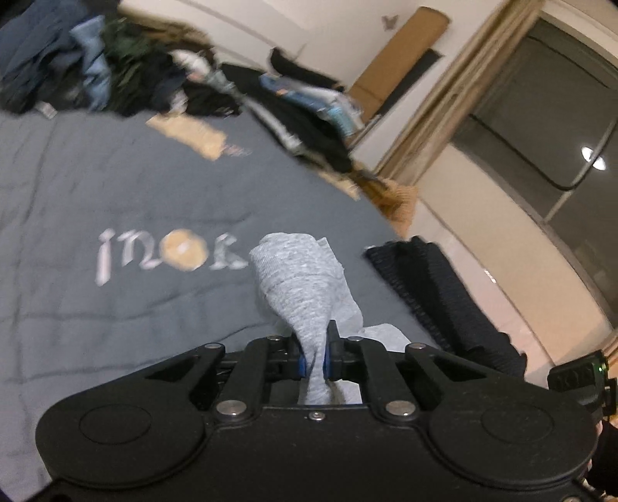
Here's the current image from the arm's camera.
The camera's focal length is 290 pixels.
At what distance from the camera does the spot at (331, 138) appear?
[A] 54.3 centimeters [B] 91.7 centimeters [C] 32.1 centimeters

B

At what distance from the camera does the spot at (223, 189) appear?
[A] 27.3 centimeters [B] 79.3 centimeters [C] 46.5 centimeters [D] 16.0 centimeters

C

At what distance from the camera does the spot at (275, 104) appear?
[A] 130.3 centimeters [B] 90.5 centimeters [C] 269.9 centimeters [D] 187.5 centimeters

B

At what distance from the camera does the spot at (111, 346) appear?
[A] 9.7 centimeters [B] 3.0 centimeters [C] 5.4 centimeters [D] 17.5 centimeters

D

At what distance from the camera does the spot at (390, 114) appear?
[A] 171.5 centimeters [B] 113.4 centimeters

A

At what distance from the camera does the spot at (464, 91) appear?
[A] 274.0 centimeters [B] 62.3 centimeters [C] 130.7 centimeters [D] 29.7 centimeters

C

